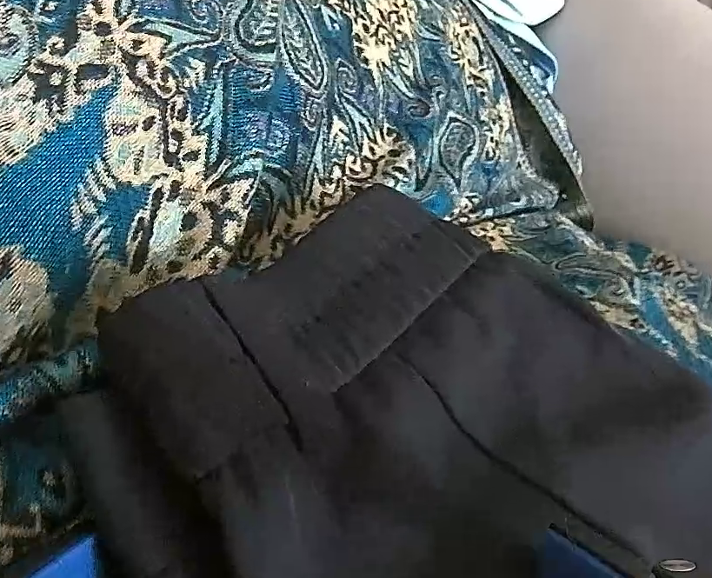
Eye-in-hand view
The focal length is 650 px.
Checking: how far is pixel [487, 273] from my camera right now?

0.215 m.

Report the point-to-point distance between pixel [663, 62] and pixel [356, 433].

0.476 m.

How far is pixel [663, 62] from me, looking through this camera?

0.485 m.

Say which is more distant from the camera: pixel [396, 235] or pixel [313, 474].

Pixel [396, 235].

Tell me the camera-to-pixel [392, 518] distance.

0.151 m.

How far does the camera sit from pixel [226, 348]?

0.158 m.

